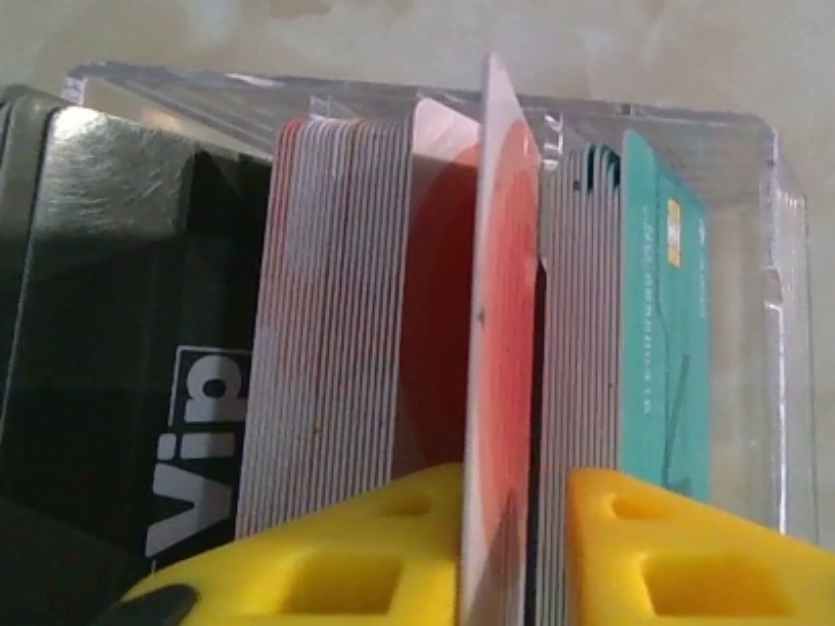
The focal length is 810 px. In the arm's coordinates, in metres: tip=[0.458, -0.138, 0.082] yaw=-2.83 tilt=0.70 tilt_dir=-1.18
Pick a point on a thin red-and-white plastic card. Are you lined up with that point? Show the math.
Thin red-and-white plastic card: at (500, 334)
Going straight down, the gripper lands at: (523, 509)
Gap right in the picture ≈ -0.001 m
Gap up in the picture ≈ 0.019 m
Picture right, in the arm's axes = (cos(yaw), sin(yaw)) = (cos(-2.83), sin(-2.83)) = (-0.952, -0.307)
Picture up, in the arm's axes = (-sin(yaw), cos(yaw)) = (0.307, -0.952)
Move = gap right × picture right + gap up × picture up = -0.001 × (-0.952, -0.307) + 0.019 × (0.307, -0.952) = (0.007, -0.018) m
New position = tip + move = (0.458, -0.138) + (0.007, -0.018) = (0.465, -0.156) m
Distance to move = √(0.007² + (-0.018)²) = 0.019 m
Lined up (within 0.02 m)? 0.019 < 0.02, so yes
